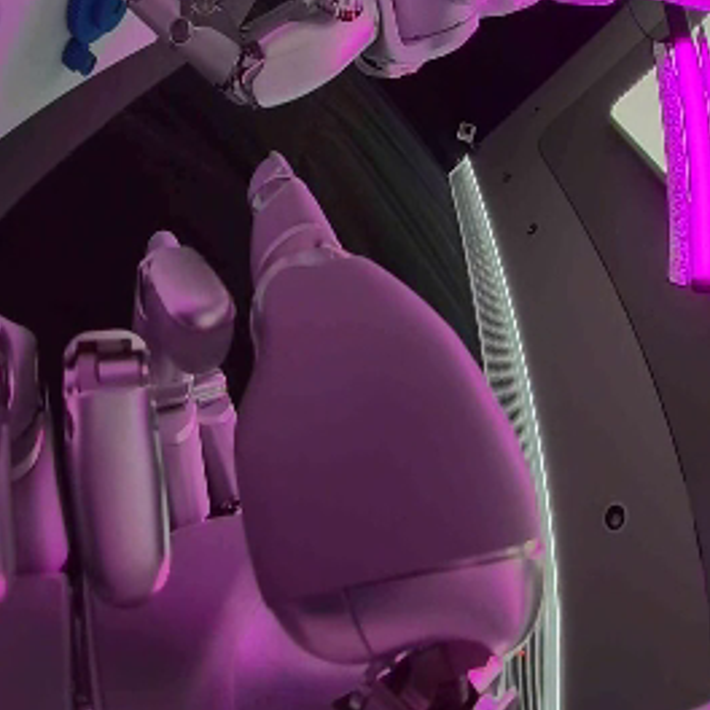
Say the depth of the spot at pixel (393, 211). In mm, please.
1642 millimetres
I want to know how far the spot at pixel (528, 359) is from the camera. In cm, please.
194.5 centimetres
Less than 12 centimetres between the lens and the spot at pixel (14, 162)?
No
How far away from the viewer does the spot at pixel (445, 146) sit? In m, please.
2.875 metres
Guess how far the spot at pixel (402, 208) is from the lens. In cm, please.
174.0 centimetres
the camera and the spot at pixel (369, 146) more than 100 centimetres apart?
Yes
